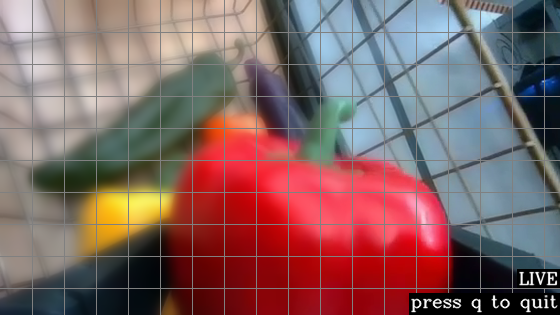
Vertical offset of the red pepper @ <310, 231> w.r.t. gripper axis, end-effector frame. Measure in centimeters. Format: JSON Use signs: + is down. {"down_cm": -2}
